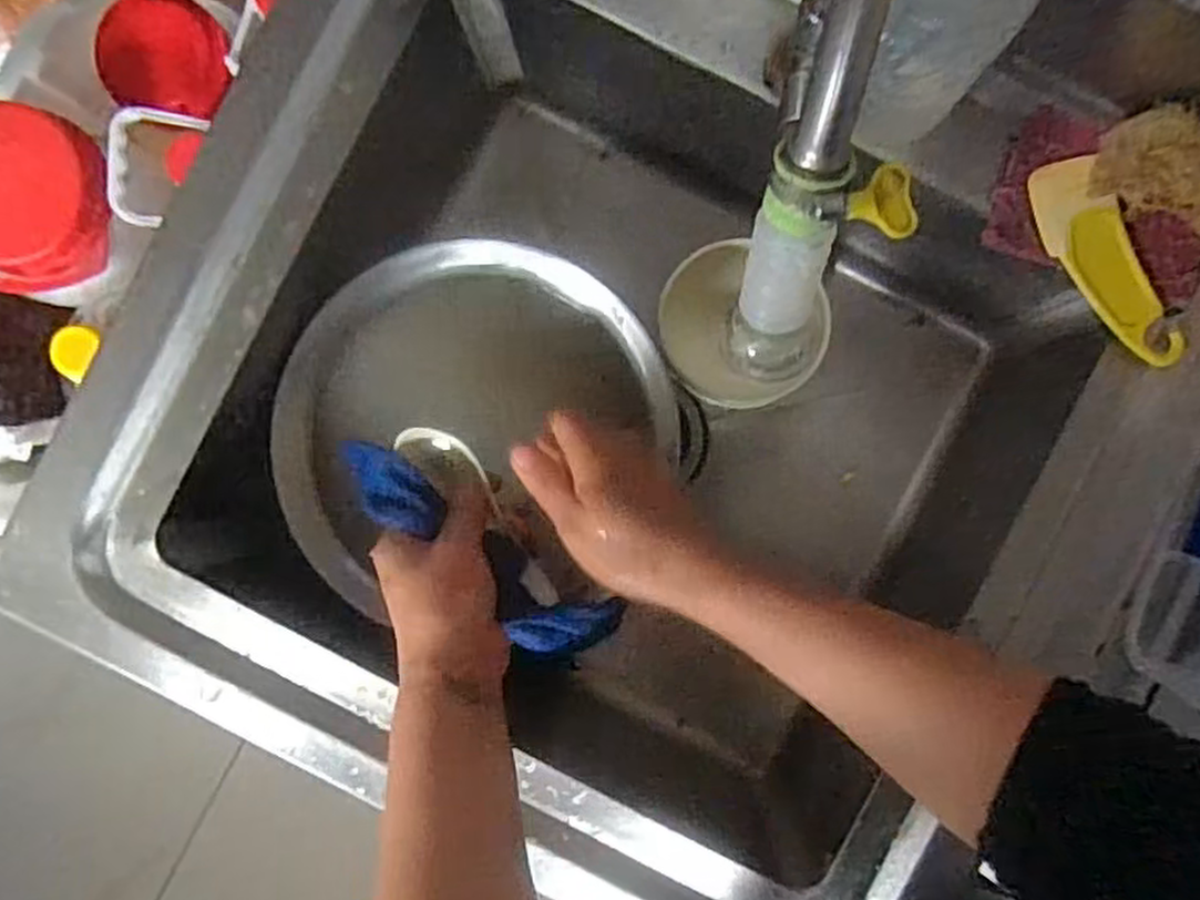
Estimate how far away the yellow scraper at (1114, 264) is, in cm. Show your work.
Edges: (1051, 162), (1154, 368)
Actual span ≈ 13.2 cm
Apparent span = √((1154 − 1051)² + (368 − 162)²) = 230 px
Focal length ≈ 860 px
Depth = focal length × actual span / apparent span = 860 × 13.2 / 230 = 49.4 cm
